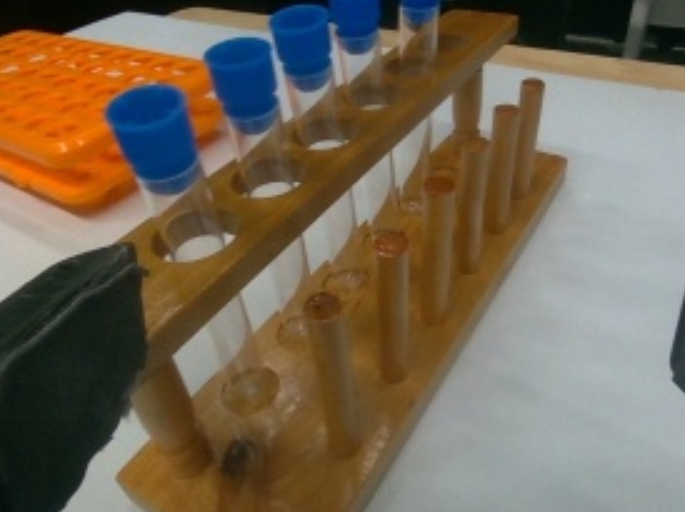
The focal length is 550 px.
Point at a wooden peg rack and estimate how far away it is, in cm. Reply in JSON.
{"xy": [303, 490], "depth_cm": 15.7}
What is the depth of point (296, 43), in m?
0.143
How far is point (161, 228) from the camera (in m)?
0.124
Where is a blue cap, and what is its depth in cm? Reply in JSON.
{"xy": [241, 66], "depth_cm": 12.4}
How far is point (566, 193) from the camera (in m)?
0.284
